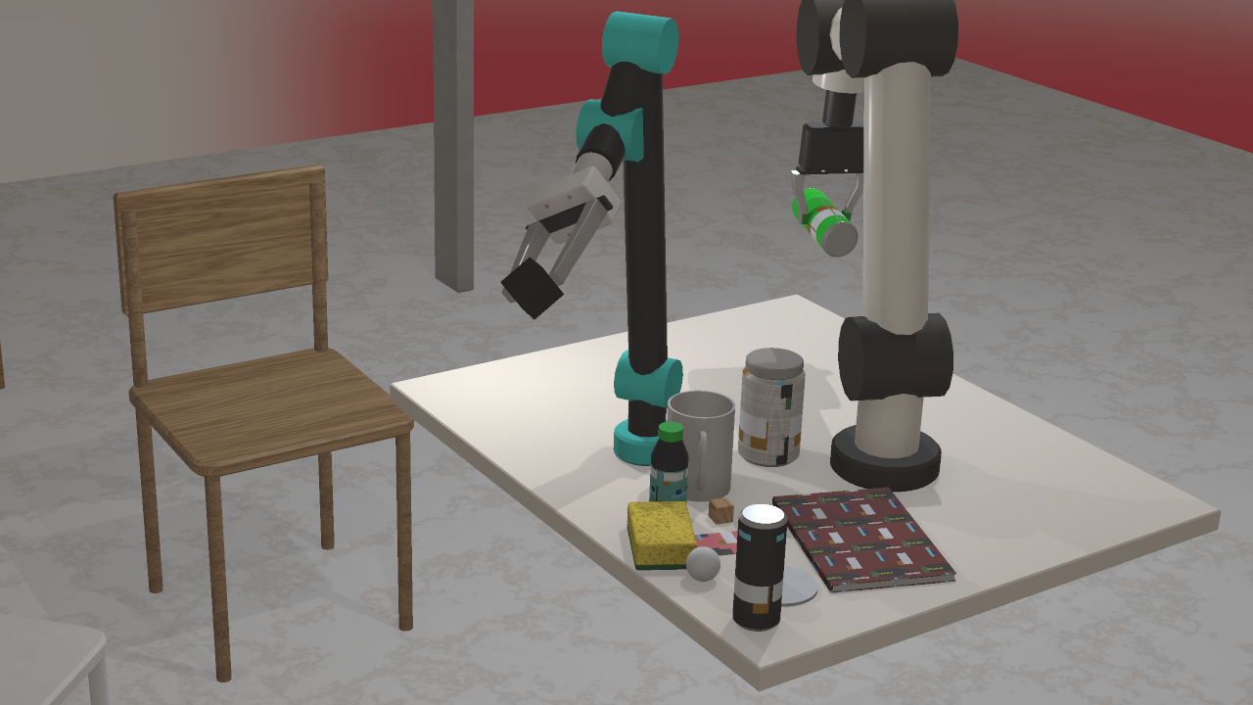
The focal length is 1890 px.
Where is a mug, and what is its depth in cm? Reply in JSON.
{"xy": [706, 441], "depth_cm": 230.6}
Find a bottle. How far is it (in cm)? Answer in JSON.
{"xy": [669, 465], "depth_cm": 227.1}
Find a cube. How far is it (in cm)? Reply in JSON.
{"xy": [720, 510], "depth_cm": 230.2}
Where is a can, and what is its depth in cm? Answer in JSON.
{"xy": [827, 224], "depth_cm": 262.0}
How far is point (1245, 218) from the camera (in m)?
6.348
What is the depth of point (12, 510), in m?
4.170
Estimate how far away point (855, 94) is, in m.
2.583
